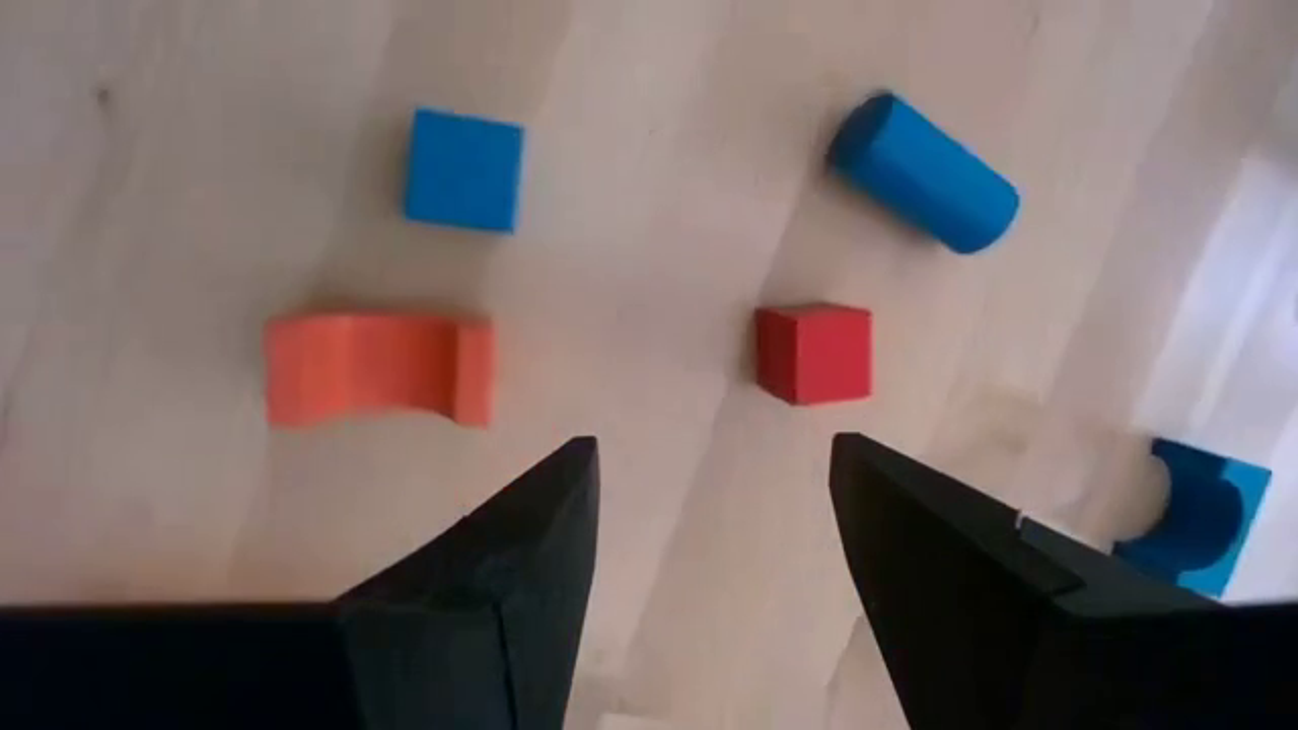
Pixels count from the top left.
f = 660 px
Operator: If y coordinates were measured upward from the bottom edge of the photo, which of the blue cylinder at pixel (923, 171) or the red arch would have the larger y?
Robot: the blue cylinder
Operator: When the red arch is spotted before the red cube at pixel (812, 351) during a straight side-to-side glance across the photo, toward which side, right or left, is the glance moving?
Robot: right
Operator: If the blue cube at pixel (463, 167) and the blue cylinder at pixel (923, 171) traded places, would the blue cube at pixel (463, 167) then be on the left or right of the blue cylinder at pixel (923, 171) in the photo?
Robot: right
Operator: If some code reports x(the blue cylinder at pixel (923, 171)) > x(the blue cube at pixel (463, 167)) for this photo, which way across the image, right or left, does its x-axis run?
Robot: right
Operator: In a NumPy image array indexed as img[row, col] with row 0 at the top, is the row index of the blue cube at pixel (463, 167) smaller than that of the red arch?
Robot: yes
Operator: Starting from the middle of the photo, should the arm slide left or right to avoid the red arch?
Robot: right
